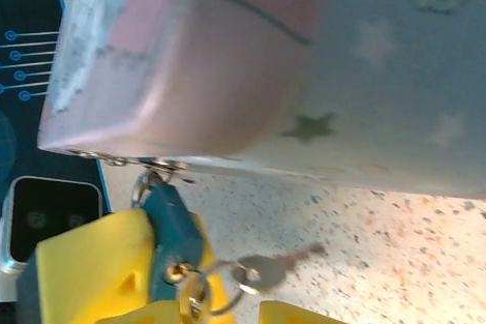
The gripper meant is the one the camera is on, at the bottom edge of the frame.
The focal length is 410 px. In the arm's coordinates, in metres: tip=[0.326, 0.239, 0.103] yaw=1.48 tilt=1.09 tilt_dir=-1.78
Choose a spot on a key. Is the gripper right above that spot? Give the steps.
Key: at (261, 280)
Spot straight below the gripper: (467, 227)
Gap right in the image: about -0.005 m
Gap up in the image: about 0.004 m
Image right, in the arm's axes = (cos(yaw), sin(yaw)) = (cos(1.48), sin(1.48)) = (0.091, 0.996)
Image up, in the arm's axes = (-sin(yaw), cos(yaw)) = (-0.996, 0.091)
Move = gap right * image right + gap up * image up = -0.005 * (0.091, 0.996) + 0.004 * (-0.996, 0.091) = (-0.004, -0.005) m
Target = tip + move = (0.326, 0.239) + (-0.004, -0.005) = (0.322, 0.234) m
Length of the move = sqrt((-0.004)^2 + (-0.005)^2) = 0.006 m
Lined up (within 0.02 m)? 0.006 < 0.02, so yes
